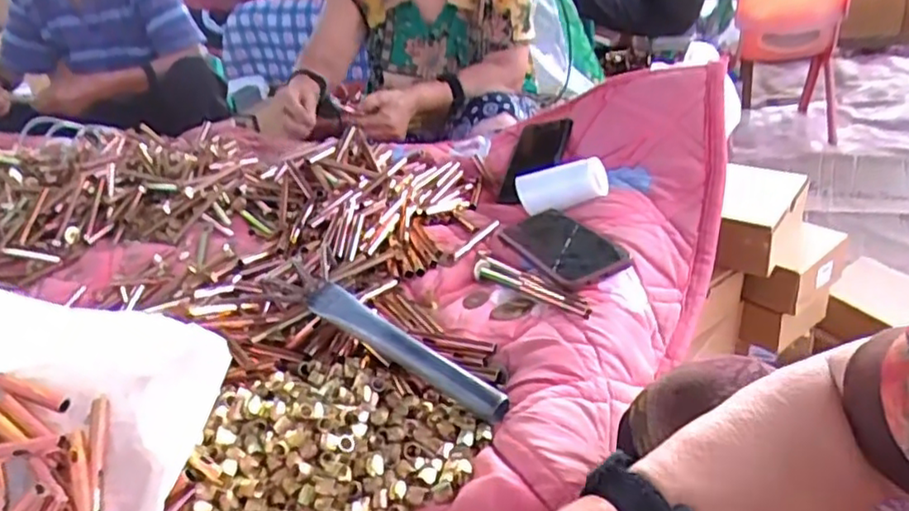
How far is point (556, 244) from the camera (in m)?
0.668
